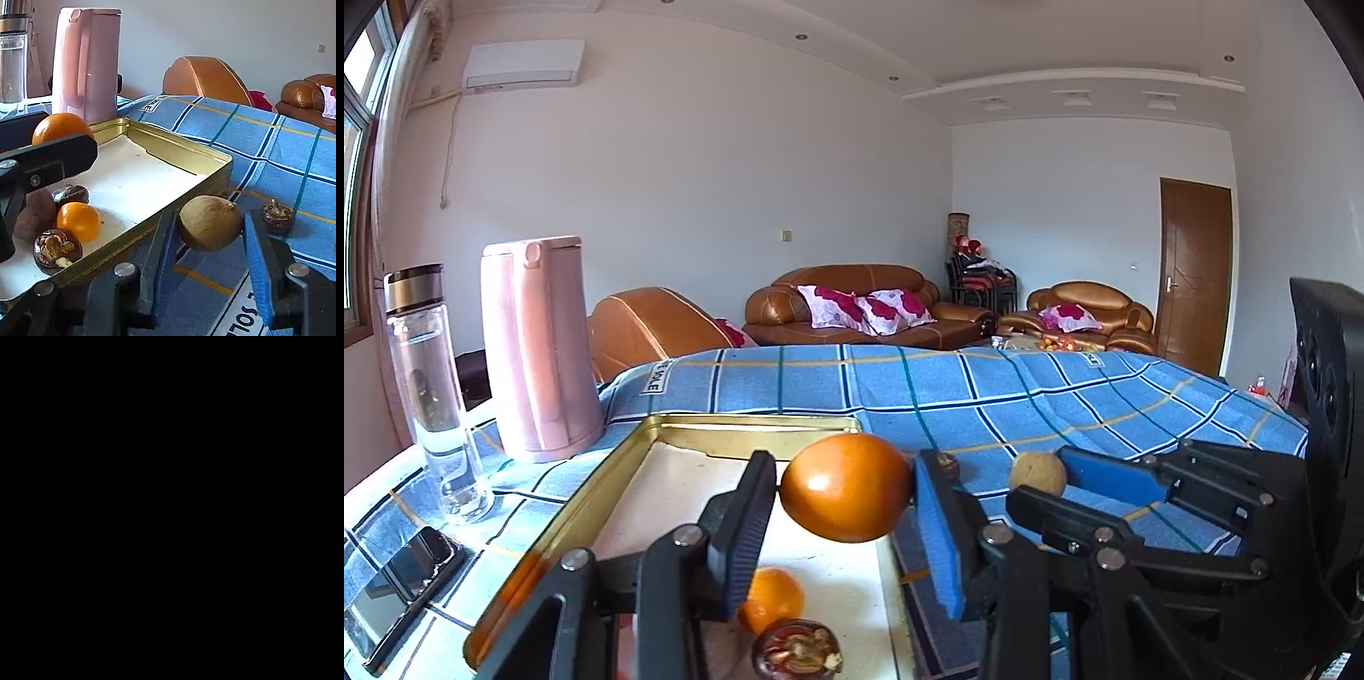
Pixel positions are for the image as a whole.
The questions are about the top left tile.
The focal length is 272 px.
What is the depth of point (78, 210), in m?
0.205
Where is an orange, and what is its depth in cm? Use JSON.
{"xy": [61, 128], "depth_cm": 12.2}
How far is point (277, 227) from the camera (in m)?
0.269
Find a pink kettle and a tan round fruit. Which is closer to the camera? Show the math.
Pink kettle: at (86, 64), depth ≈ 42.0 cm
Tan round fruit: at (210, 224), depth ≈ 11.2 cm
Compare the depths: 11.2 < 42.0
Closer: tan round fruit
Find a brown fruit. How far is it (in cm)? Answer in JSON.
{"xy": [35, 215], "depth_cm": 18.1}
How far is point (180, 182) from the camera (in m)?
0.340
